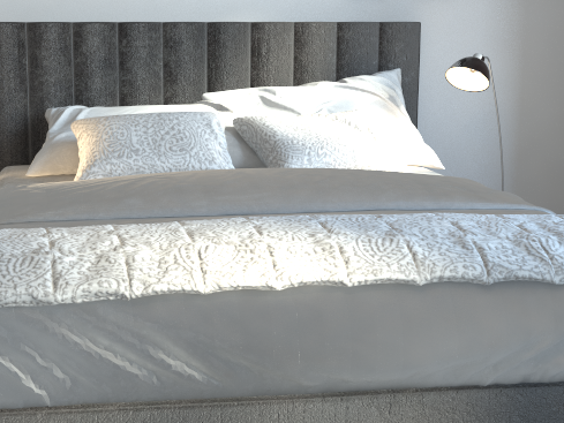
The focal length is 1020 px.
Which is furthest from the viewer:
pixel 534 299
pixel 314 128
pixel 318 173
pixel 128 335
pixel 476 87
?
pixel 476 87

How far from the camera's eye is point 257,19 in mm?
4041

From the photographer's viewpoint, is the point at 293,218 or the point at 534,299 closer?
the point at 534,299

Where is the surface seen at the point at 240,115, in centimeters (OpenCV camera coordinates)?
(-15, -34, 359)

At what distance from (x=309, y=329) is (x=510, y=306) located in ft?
1.33

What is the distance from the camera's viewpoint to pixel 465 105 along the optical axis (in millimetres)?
4280

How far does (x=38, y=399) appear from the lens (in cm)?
189

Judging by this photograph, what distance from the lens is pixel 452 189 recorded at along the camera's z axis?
2.89 m

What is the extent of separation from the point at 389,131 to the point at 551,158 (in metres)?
1.00

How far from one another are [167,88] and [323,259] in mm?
1989

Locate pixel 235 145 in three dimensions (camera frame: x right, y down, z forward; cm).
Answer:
(-16, -22, 344)

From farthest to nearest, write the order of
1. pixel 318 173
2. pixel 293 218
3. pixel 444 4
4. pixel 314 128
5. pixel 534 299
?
1. pixel 444 4
2. pixel 314 128
3. pixel 318 173
4. pixel 293 218
5. pixel 534 299

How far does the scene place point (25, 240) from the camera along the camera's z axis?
2.03 metres

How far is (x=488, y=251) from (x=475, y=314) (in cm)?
14

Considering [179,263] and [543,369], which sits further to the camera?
[543,369]

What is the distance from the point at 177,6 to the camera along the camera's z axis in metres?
3.96

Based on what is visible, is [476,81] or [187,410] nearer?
[187,410]

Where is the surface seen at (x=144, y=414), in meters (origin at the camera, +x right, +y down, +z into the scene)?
(-0.26, 0.38, 1.93)

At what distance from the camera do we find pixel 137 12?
3.94 meters

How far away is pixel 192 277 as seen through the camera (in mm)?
1934

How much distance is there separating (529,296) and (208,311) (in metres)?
0.64

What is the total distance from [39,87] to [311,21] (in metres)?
1.11

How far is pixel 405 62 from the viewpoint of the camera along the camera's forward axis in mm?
4024
